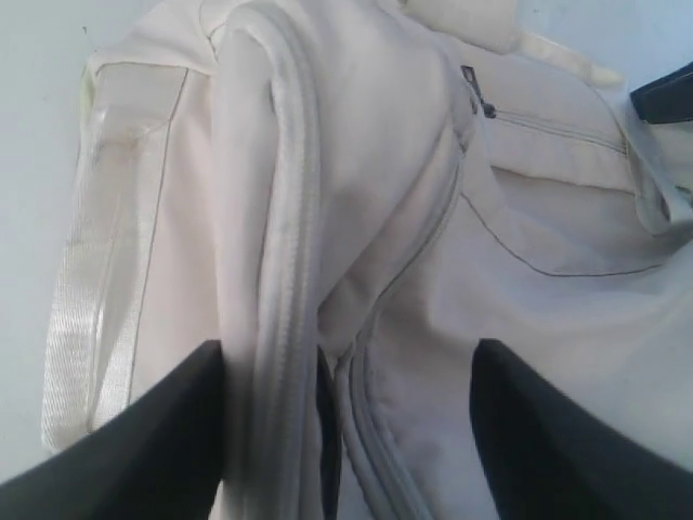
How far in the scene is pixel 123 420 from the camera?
0.273 feet

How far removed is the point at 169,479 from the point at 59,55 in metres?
0.267

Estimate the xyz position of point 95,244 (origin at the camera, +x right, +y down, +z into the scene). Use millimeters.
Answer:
(-103, 3, 223)

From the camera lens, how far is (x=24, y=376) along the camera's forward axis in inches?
9.43

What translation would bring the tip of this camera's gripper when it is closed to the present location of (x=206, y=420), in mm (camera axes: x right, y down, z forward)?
(-27, 2, -21)

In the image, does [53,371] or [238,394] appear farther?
[53,371]

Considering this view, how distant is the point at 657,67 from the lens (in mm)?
542

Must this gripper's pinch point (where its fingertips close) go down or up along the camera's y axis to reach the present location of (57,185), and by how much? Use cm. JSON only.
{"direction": "up", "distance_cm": 5.7}

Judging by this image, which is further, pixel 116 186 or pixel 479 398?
pixel 116 186

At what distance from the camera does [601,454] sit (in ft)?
0.244

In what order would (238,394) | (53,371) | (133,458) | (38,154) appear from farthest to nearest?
(38,154)
(53,371)
(238,394)
(133,458)

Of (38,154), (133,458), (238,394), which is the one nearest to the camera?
(133,458)

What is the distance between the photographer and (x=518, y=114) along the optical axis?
0.353m

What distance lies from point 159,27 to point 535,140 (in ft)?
0.773

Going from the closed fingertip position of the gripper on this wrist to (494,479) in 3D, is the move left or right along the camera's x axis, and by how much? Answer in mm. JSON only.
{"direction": "right", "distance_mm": 28}

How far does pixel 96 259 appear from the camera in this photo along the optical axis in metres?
0.221

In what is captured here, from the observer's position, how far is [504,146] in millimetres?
335

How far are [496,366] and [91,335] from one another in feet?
0.554

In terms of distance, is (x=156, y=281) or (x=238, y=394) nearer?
(x=238, y=394)

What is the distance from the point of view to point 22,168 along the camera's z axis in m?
0.259

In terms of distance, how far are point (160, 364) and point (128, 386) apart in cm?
1.4

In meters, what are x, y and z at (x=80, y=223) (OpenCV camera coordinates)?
(-0.110, -0.005, 0.223)

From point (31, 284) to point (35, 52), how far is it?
11.9cm

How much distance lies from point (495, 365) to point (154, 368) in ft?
0.522

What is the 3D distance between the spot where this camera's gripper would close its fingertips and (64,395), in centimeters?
14.8

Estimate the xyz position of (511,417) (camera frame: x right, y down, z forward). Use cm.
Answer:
(2.9, 3.2, 9.5)

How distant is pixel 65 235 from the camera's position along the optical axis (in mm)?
261
